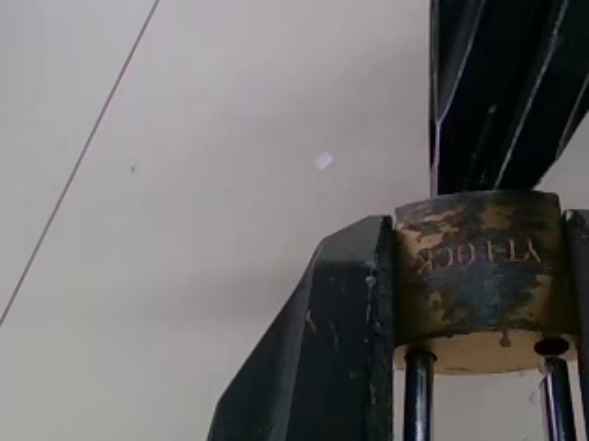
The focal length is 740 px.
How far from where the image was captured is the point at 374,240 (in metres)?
0.089

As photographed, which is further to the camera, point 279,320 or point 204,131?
point 204,131

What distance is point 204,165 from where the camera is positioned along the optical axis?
0.232 meters

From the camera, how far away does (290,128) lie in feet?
0.732

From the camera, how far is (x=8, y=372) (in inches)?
8.75

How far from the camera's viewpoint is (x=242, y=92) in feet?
0.796

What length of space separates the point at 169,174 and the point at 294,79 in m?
0.049

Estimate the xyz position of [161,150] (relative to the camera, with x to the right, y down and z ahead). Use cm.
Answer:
(-4.2, -2.3, 24.5)

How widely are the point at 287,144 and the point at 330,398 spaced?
0.161 m

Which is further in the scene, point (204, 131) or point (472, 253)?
point (204, 131)

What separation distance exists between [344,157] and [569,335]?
0.125m

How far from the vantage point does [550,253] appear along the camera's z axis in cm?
9.0

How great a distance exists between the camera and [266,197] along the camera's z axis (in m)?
0.212

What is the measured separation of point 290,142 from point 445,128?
0.124 m

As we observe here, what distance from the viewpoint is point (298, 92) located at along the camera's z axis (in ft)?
0.757

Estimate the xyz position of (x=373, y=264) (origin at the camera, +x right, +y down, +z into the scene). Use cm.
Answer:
(0.9, 0.5, 8.0)

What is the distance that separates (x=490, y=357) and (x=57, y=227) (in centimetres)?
18.5

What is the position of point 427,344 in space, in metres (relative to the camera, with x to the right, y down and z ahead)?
(0.017, 0.015, 0.091)

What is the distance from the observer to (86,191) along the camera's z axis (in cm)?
25.1

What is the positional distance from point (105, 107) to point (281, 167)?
88mm
